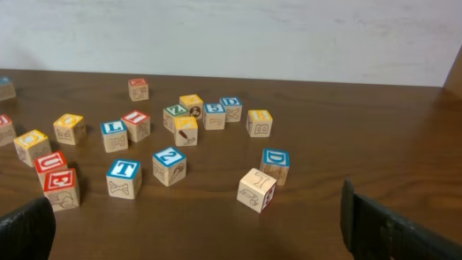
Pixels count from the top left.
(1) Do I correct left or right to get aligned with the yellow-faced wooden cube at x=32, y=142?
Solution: Should be left.
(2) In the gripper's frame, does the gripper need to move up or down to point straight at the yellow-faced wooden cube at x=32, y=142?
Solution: The gripper should go down.
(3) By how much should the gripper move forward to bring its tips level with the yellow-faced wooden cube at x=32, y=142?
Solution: Still 9.1 inches.
